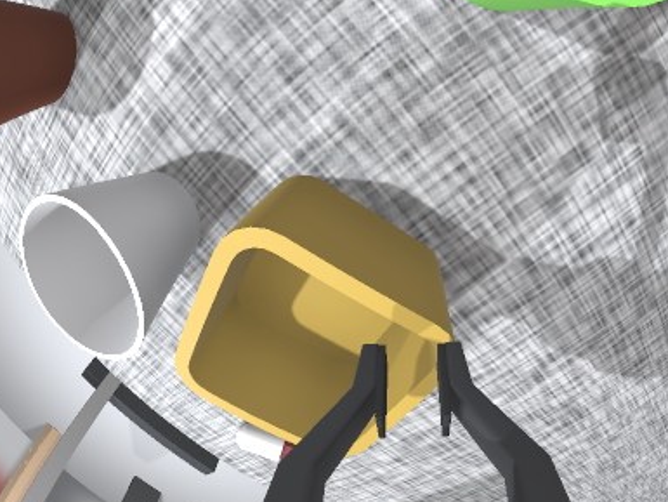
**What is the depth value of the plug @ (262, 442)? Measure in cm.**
27.9

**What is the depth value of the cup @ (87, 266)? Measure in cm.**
18.8

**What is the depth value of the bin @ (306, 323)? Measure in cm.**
22.8

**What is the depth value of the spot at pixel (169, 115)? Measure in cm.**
18.8

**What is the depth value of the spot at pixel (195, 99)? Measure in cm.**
18.2

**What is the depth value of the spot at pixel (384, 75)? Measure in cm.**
16.2

